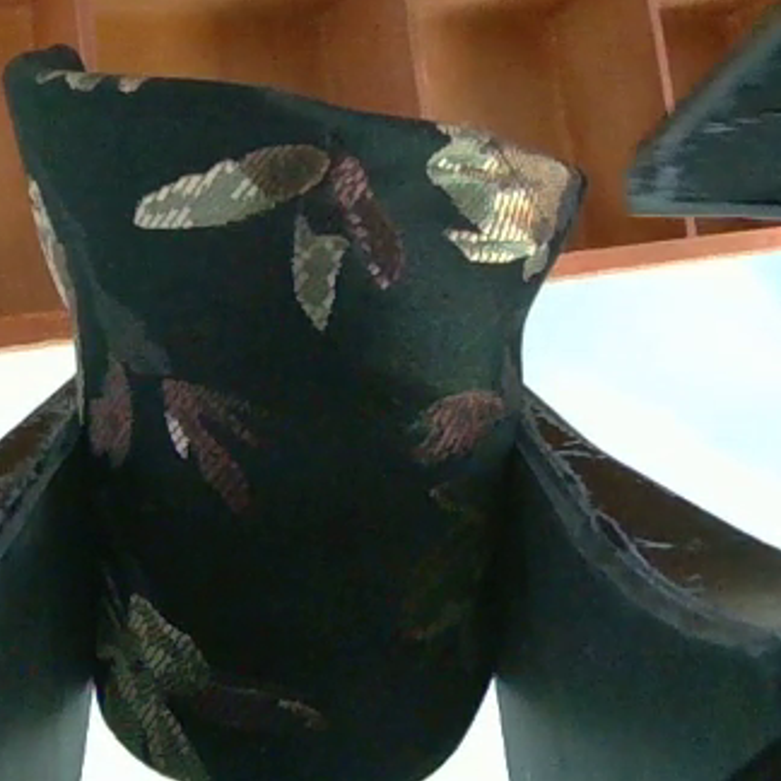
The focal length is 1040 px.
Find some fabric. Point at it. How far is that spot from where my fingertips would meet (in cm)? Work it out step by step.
Where the fingertips would meet: pixel (298, 381), depth ~ 14.9 cm
Fabric: pixel (304, 244), depth ~ 9.7 cm
Forward = object depth - fingertip depth = 9.7 - 14.9 = -5.2 cm
Right of the fingertips ~ 0.1 cm
Down from the fingertips ~ -1.9 cm
Distance = sqrt(forward**2 + right**2 + down**2) = sqrt((-5.2)**2 + 0.1**2 + (-1.9)**2) = 5.5 cm
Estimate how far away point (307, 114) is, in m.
0.096
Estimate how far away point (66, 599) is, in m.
0.095
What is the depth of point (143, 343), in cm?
10.0
